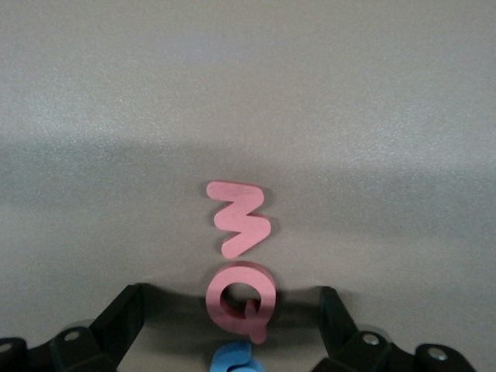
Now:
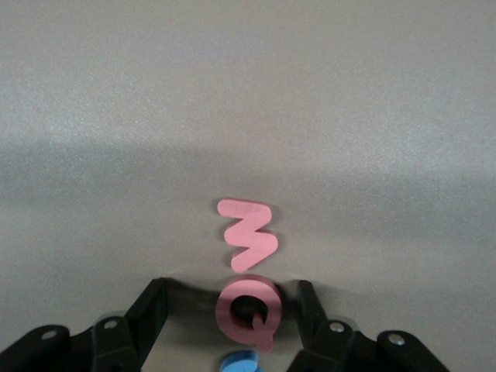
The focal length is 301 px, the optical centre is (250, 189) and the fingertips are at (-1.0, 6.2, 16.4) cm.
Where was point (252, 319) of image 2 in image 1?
[245, 307]
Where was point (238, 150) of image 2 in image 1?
[232, 142]
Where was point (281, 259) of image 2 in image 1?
[275, 245]
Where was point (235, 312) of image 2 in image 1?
[226, 301]
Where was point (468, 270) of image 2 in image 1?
[475, 268]
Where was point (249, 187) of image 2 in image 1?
[240, 169]
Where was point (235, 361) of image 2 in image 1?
[228, 352]
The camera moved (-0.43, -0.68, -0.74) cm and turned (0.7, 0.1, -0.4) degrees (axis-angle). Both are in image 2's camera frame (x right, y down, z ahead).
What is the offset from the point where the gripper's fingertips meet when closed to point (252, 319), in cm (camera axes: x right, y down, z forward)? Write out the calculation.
Match in image 1: (245, 307)
Lens distortion: small
With the camera's turn undone = (245, 307) rotated by (-0.7, -0.1, 0.4) degrees = (244, 311)
Disparity in x = 244 - 252 = -8 px, too small to triangulate
Depth by eye ~ 15.0 cm
Right of the camera = (x - centre x) * depth / focal length = (252 - 250) * 15.0 / 301 = 0.1 cm
Down from the camera = (y - centre y) * depth / focal length = (319 - 189) * 15.0 / 301 = 6.5 cm
Offset = (right, down, depth) - fingertips = (0.1, 6.5, 15.0) - (-1.0, 6.2, 16.4) = (1.1, 0.3, -1.4) cm
Would closing now pinch that exact spot? yes
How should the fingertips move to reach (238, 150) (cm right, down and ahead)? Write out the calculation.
Match in image 1: (232, 142)
Lens distortion: small
With the camera's turn undone = (232, 142) rotated by (-0.7, -0.1, 0.4) degrees = (232, 146)
Disparity in x = 232 - 238 = -6 px, too small to triangulate
Depth by eye ~ 14.4 cm
Right of the camera = (x - centre x) * depth / focal length = (238 - 250) * 14.4 / 301 = -0.6 cm
Down from the camera = (y - centre y) * depth / focal length = (150 - 189) * 14.4 / 301 = -1.9 cm
Offset = (right, down, depth) - fingertips = (-0.6, -1.9, 14.4) - (-1.0, 6.2, 16.4) = (0.4, -8.1, -2.0) cm
Would closing now pinch that exact spot? no
